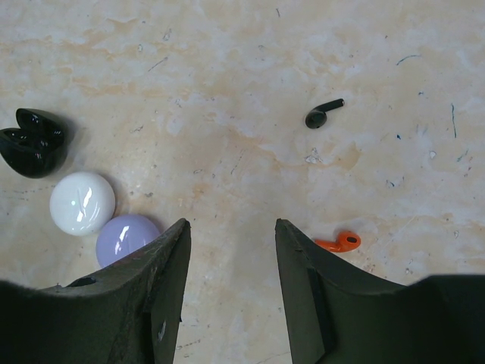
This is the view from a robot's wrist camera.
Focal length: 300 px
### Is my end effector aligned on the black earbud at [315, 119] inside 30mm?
no

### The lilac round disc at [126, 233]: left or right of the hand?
left

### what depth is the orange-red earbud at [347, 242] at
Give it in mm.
199

